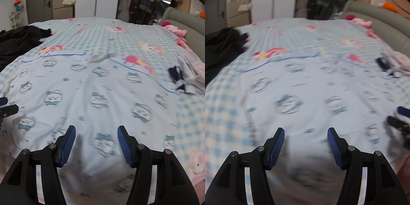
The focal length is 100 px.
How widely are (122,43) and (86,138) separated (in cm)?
44.8

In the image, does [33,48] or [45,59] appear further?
[33,48]

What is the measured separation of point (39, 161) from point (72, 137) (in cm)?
4.7

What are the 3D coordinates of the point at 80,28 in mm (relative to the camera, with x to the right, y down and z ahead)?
(-158, -566, 561)

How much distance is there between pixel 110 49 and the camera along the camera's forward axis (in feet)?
1.096

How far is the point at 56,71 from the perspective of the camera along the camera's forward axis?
225 millimetres

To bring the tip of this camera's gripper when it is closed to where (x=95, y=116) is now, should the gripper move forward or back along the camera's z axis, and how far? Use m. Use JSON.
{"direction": "forward", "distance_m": 0.029}

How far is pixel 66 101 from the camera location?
177mm

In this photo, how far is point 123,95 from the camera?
194 millimetres

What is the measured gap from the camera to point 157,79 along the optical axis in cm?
25.4

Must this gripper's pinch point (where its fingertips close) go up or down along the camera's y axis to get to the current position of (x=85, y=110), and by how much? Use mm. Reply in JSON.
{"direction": "up", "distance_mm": 23}

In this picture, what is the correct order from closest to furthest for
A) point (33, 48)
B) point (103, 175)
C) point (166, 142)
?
point (103, 175), point (166, 142), point (33, 48)

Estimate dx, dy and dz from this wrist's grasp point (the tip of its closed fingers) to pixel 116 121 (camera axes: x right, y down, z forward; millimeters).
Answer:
(30, -6, 28)

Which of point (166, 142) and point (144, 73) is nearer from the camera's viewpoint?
point (166, 142)

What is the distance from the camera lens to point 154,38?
485 mm

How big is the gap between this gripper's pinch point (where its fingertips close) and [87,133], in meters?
0.021

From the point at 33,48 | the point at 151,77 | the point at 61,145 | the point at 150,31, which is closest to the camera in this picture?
the point at 61,145

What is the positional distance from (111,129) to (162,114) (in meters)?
0.114

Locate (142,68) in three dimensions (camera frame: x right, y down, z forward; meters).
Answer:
(0.126, -0.107, 0.272)

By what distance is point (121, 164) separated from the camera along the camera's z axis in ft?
0.385

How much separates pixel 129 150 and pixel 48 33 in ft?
2.267

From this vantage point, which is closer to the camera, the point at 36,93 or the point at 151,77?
the point at 36,93

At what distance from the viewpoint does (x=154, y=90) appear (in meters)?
0.216

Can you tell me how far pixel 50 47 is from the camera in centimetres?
32.6

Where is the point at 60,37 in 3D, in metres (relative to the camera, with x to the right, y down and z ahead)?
(-0.233, -0.371, 0.418)

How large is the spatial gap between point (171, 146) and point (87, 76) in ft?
0.792

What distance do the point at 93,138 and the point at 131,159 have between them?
8.1 centimetres
